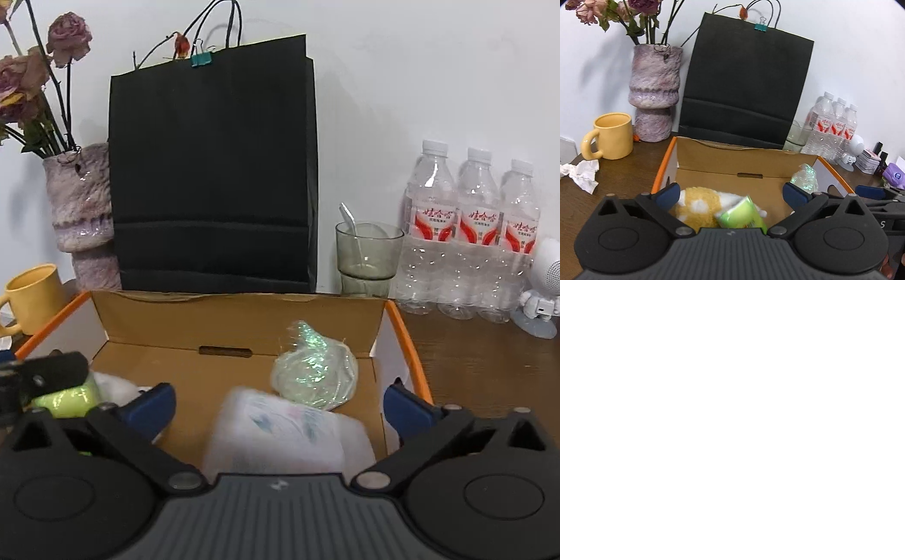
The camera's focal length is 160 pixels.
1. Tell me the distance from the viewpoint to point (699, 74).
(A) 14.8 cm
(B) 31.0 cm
B
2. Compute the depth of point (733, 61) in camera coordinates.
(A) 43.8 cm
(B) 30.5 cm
B
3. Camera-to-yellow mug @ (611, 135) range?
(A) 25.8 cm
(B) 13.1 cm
A
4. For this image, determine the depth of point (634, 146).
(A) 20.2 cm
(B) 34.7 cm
B
